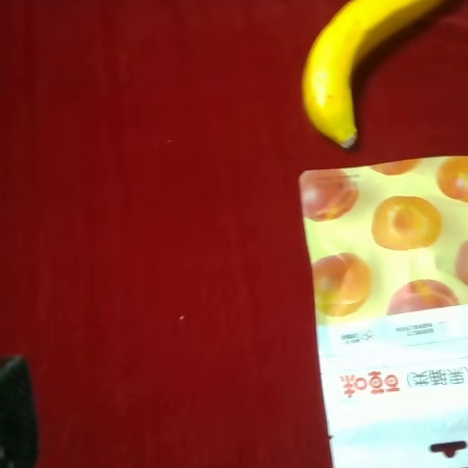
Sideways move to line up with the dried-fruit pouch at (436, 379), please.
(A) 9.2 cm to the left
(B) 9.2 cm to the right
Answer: B
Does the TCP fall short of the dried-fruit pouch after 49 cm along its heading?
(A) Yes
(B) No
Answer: B
